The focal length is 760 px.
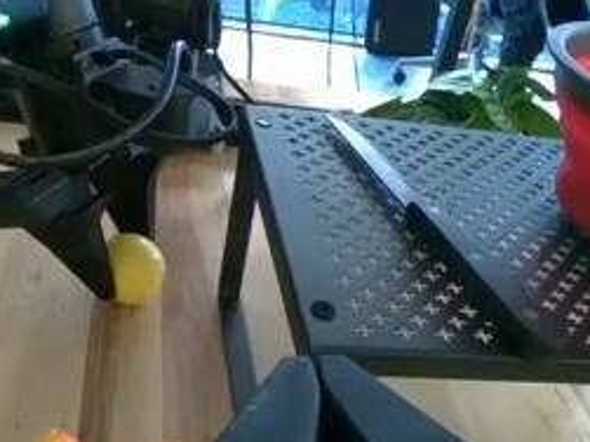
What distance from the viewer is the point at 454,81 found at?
0.596m

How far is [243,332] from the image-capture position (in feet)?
1.586

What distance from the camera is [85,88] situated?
0.402m

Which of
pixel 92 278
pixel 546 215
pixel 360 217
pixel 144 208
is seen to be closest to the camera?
pixel 360 217

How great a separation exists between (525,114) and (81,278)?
34.6 centimetres

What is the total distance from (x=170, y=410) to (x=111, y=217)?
144 millimetres

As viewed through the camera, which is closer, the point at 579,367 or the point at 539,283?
the point at 579,367

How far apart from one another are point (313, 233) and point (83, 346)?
18.2cm

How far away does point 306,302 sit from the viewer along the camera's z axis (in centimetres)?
29.2

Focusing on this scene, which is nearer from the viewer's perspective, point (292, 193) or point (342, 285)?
point (342, 285)

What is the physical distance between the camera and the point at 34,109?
412 mm

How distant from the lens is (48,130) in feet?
1.362

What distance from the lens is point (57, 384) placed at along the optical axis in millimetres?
411

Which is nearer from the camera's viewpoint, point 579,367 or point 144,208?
point 579,367

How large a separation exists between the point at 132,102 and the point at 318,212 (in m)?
0.131

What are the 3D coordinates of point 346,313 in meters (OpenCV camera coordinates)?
(0.019, 0.036, 0.291)

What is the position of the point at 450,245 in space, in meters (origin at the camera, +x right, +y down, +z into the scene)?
(0.066, 0.011, 0.334)

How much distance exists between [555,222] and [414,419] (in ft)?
1.077

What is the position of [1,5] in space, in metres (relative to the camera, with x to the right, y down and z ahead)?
(-0.132, -0.097, 0.339)

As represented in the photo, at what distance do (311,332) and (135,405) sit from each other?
0.574ft

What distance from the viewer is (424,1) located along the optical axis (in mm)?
3561

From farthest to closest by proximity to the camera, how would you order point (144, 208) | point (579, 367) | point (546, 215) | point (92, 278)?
point (144, 208), point (92, 278), point (546, 215), point (579, 367)

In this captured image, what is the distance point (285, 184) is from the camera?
37.5cm
